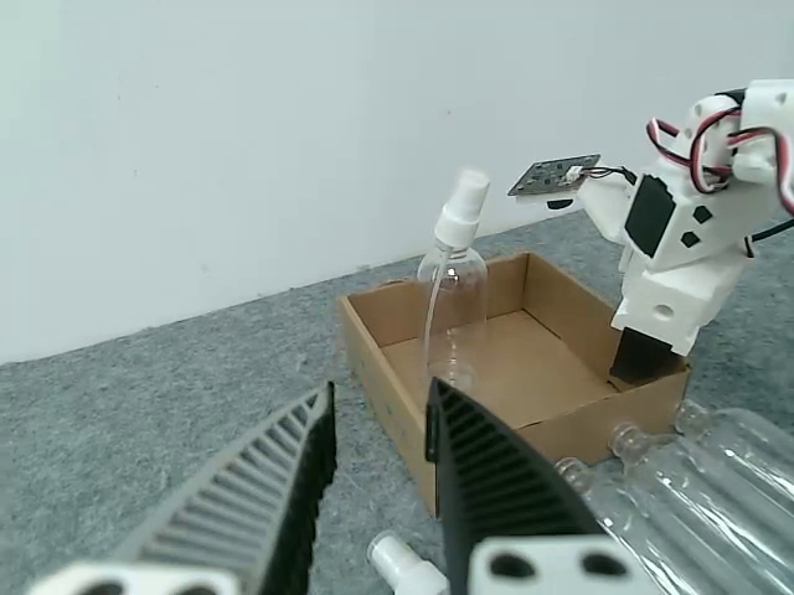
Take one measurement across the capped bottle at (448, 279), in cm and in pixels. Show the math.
True size ≈ 4.1 cm
Endpoints: (417, 279), (486, 280)
Size in pixels = √((486 − 417)² + (280 − 279)²) = 69 px
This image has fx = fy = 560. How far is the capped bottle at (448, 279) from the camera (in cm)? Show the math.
Depth = focal length × true size ÷ size in pixels = 560 × 4.1 ÷ 69 = 33.3 cm
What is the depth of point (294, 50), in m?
0.430
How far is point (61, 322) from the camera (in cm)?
44.3
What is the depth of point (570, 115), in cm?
56.7
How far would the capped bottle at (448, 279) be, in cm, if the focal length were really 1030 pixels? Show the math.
Depth = focal length × true size ÷ size in pixels = 1030 × 4.1 ÷ 69 = 61.2 cm
